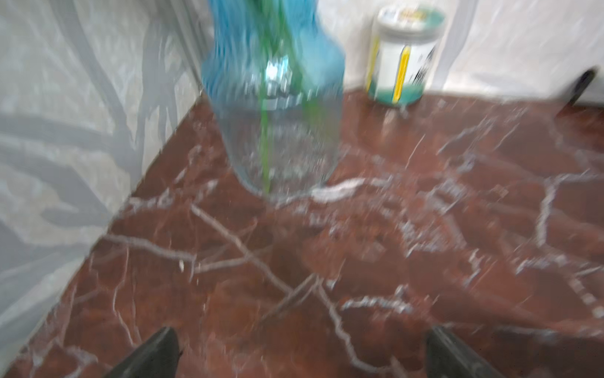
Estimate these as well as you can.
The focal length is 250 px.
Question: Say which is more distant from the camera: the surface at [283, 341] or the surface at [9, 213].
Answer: Comparing how far the surface at [283, 341] and the surface at [9, 213] are from the camera, the farther is the surface at [9, 213].

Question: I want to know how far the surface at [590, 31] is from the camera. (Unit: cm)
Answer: From where the picture was taken, the surface at [590, 31] is about 31.1 centimetres away.

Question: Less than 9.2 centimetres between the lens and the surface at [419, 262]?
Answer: no

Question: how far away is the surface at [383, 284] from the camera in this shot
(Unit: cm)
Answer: The range from the camera to the surface at [383, 284] is 20.9 centimetres.

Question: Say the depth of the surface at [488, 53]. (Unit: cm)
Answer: The depth of the surface at [488, 53] is 34.9 centimetres.

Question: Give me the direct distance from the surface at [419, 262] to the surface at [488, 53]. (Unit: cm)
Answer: The surface at [419, 262] and the surface at [488, 53] are 31.0 centimetres apart.

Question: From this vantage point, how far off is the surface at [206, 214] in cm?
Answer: The distance from the camera to the surface at [206, 214] is 26.0 centimetres.

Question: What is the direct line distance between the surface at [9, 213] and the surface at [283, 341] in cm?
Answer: The segment joining the surface at [9, 213] and the surface at [283, 341] has a length of 26.7 centimetres.

